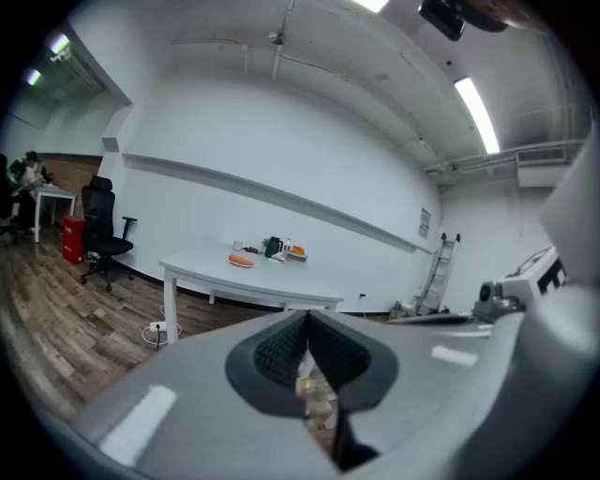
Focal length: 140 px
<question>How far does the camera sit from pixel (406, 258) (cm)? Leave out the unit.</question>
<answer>224.0</answer>
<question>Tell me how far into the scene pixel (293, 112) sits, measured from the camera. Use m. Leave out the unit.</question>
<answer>1.358</answer>
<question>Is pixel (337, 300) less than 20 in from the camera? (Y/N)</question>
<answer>N</answer>
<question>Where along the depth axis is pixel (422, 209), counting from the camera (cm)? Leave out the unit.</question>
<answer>212.1</answer>
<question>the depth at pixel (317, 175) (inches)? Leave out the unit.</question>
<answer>59.6</answer>
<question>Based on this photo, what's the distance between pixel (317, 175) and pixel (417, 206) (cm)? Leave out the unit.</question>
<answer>197.1</answer>
